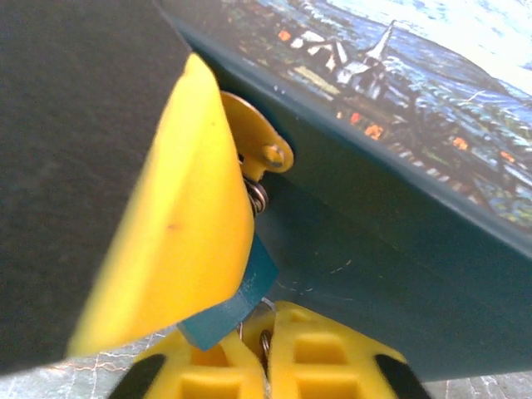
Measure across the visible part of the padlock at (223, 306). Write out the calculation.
True size ≈ 2.6 cm
Edges: (192, 344), (268, 255)
Size in the image = sqrt((268 - 192)^2 + (344 - 255)^2) = 117 px
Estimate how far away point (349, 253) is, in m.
0.08
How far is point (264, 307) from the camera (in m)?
0.09
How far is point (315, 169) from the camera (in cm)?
5.9
